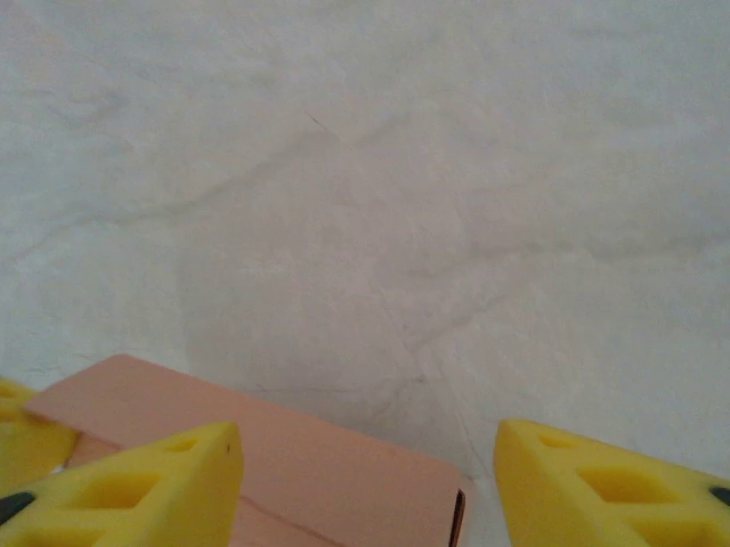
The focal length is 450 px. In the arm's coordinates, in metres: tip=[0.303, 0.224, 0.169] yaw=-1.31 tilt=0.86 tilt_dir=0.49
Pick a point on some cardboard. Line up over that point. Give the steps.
Cardboard: at (323, 483)
Going straight down, the gripper lands at: (442, 446)
Error right in the picture ≈ -0.026 m
Error up in the picture ≈ -0.011 m
Picture right, in the arm's axes = (cos(yaw), sin(yaw)) = (cos(-1.31), sin(-1.31)) = (0.258, -0.966)
Picture up, in the arm's axes = (-sin(yaw), cos(yaw)) = (0.966, 0.258)
Move = error right × picture right + error up × picture up = -0.026 × (0.258, -0.966) + (-0.011) × (0.966, 0.258) = (-0.017, 0.022) m
Target = tip + move = (0.303, 0.224) + (-0.017, 0.022) = (0.286, 0.246) m
Distance to move = √((-0.017)² + 0.022²) = 0.028 m
Already lined up (within 0.02 m)? 0.028 ≥ 0.02, so no
